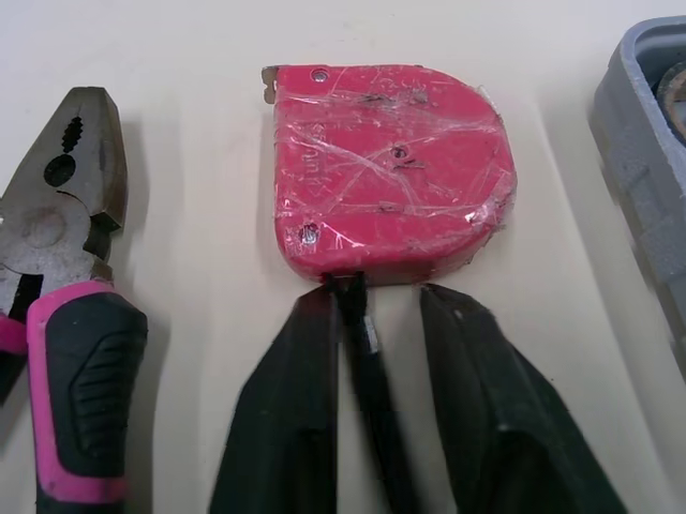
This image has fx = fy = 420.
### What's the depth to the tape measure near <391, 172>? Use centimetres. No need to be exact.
9 cm

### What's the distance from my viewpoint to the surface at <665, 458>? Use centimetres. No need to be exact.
8 cm

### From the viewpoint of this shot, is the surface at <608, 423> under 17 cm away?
Yes

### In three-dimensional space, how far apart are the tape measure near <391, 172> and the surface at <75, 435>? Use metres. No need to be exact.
0.08 m

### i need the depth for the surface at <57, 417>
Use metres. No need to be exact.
0.08 m

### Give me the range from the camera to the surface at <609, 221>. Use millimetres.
107 mm

